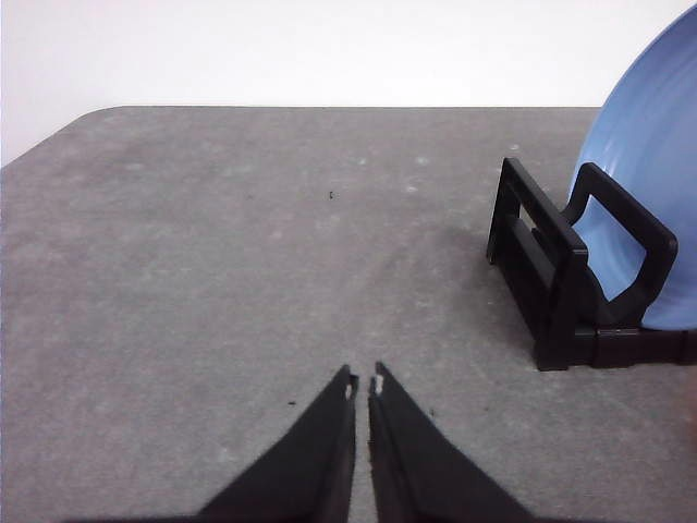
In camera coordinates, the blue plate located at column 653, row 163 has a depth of 33.1 centimeters.
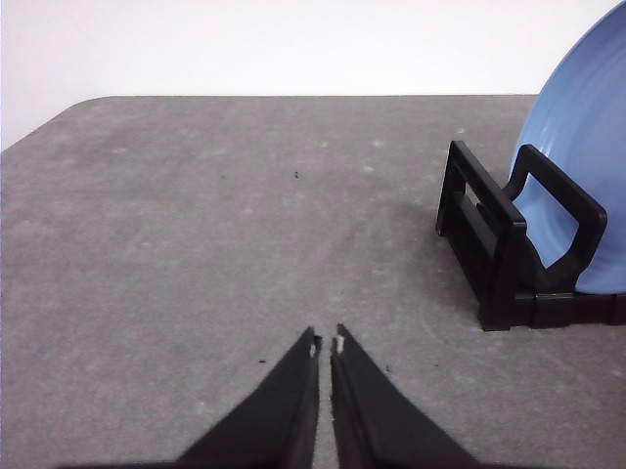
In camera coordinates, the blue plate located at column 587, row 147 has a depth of 33.0 centimeters.
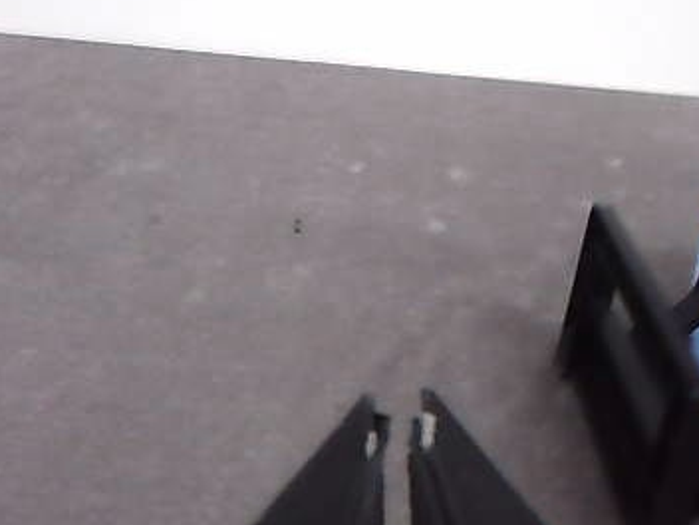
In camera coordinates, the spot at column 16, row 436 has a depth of 33.8 centimeters.
